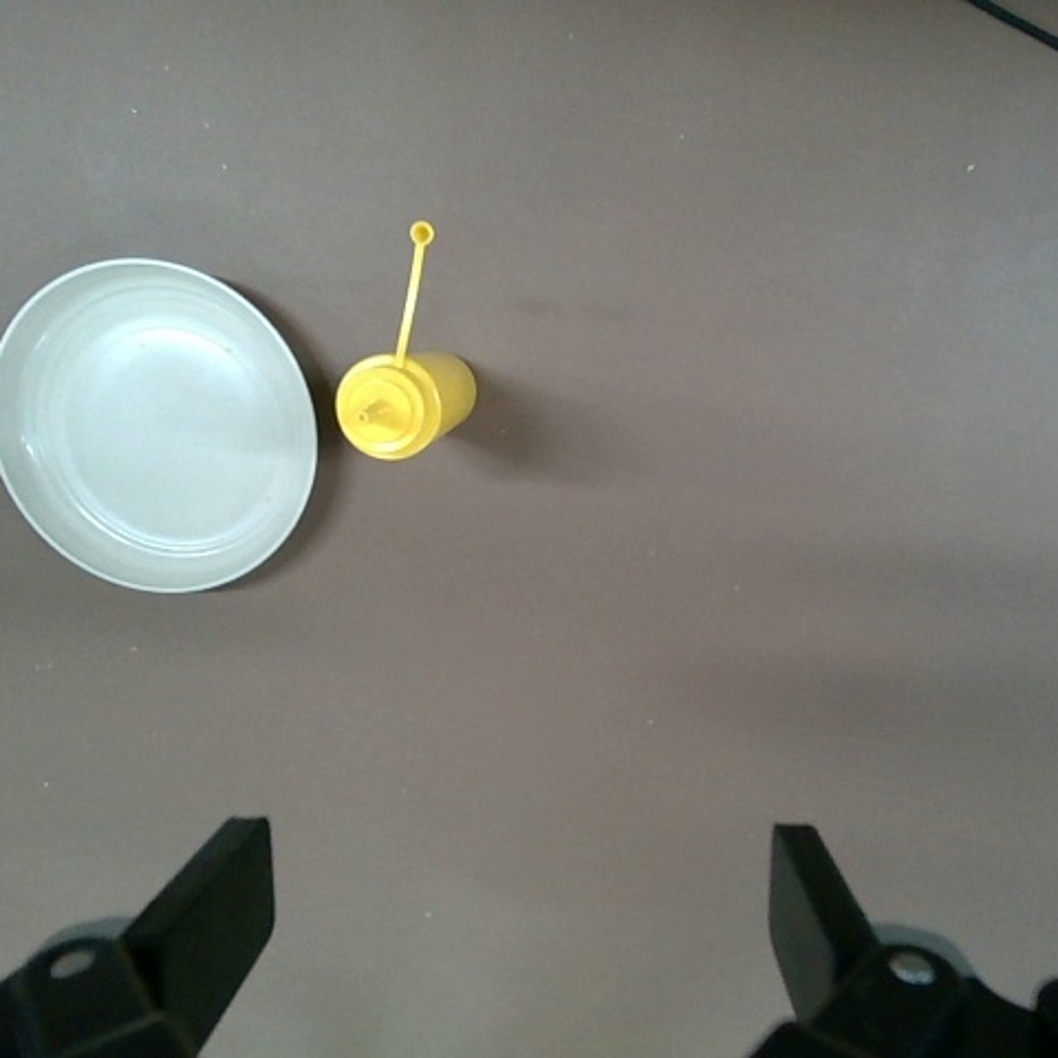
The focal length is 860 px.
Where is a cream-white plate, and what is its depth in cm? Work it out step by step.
Position in the image: (150, 417)
Edge pixels: (152, 261), (152, 589)
Span in pixels = 589 − 261 = 328 px
Physical span ≈ 19.6 cm
Distance from the camera = focal length × physical span ÷ span in pixels = 860 × 19.6 ÷ 328 = 51.4 cm
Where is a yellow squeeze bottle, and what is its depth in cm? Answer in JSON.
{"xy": [395, 402], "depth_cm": 37.1}
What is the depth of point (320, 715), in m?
0.565
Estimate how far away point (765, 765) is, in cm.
56.4
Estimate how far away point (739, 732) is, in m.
0.559
